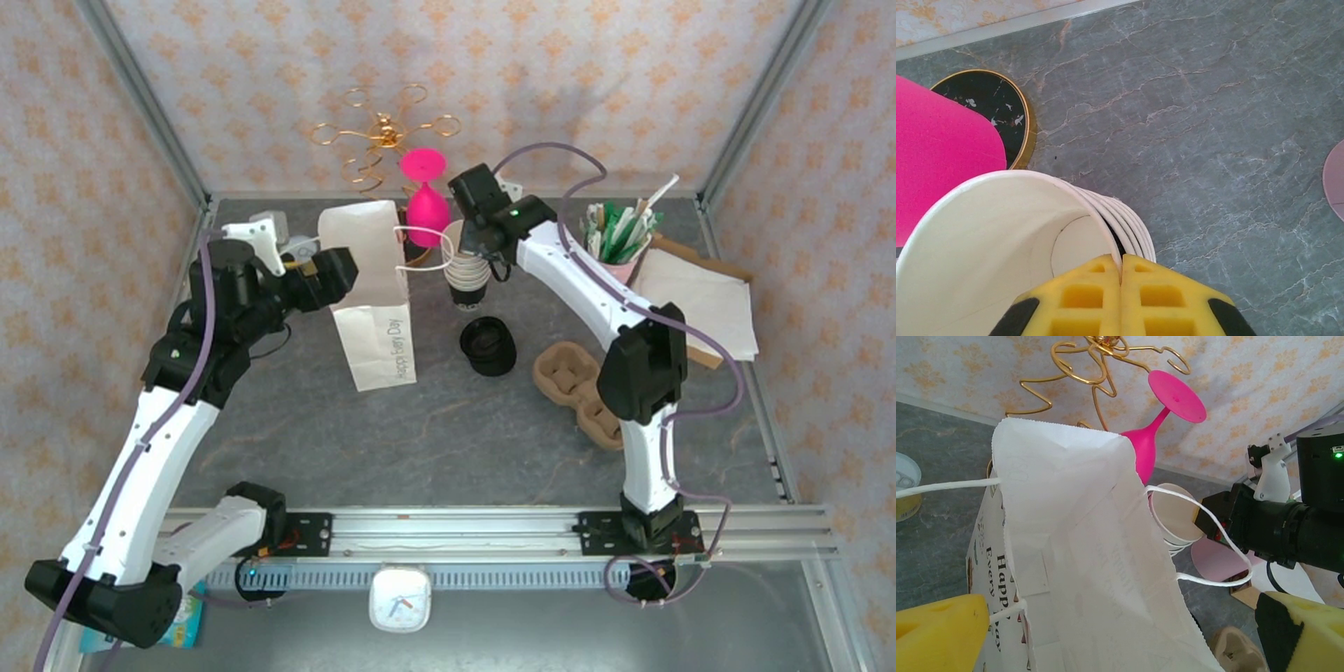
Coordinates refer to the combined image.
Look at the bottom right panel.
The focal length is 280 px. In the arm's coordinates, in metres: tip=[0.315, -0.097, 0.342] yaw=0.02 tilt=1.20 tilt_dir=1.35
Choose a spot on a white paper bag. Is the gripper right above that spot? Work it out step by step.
White paper bag: pixel (1085, 546)
Spot straight below the gripper: (1027, 659)
Error right in the image: about 0.063 m
Error up in the image: about 0.136 m
Image right, in the arm's axes = (cos(yaw), sin(yaw)) = (cos(0.02), sin(0.02)) = (1.000, 0.020)
Image up, in the arm's axes = (-sin(yaw), cos(yaw)) = (-0.020, 1.000)
Move = error right * image right + error up * image up = 0.063 * (1.000, 0.020) + 0.136 * (-0.020, 1.000) = (0.060, 0.137) m
Target = tip + move = (0.315, -0.097) + (0.060, 0.137) = (0.375, 0.040) m
Length of the move = sqrt(0.060^2 + 0.137^2) = 0.150 m
Lined up (within 0.02 m)? 0.150 >= 0.02, so no
